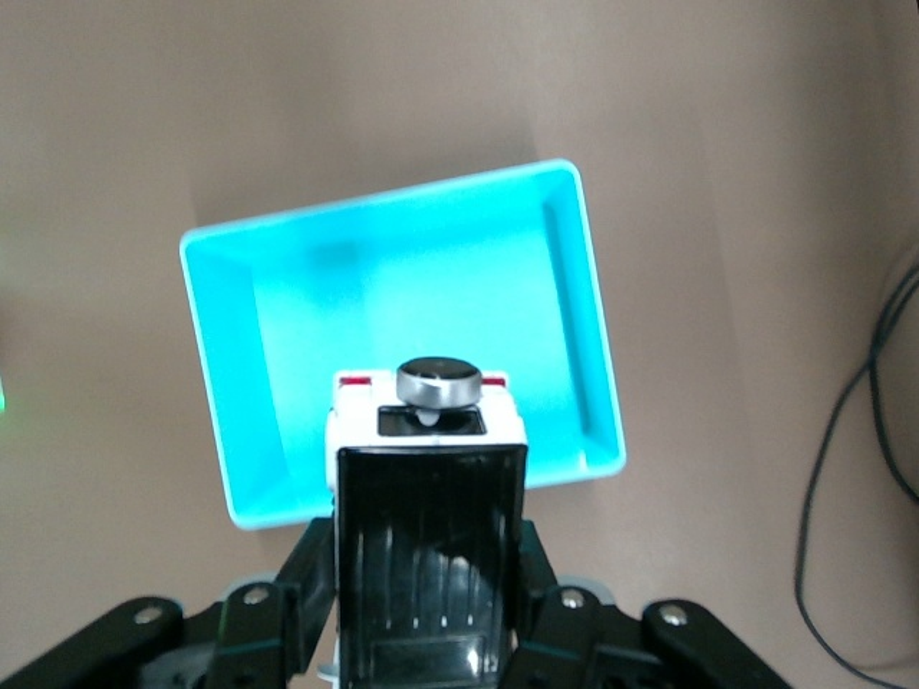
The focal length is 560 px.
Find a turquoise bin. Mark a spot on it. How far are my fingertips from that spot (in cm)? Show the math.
Where the fingertips would meet: pixel (426, 549), depth ~ 16.4 cm
Turquoise bin: pixel (470, 269), depth ~ 51.1 cm
Forward = object depth - fingertip depth = 51.1 - 16.4 = 34.7 cm
Right of the fingertips ~ 1.7 cm
Down from the fingertips ~ -13.1 cm
Total distance = sqrt(forward**2 + right**2 + down**2) = sqrt(34.7**2 + 1.7**2 + (-13.1)**2) = 37.1 cm
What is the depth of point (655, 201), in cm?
49.5
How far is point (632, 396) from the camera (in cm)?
50.8
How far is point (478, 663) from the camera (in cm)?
14.6
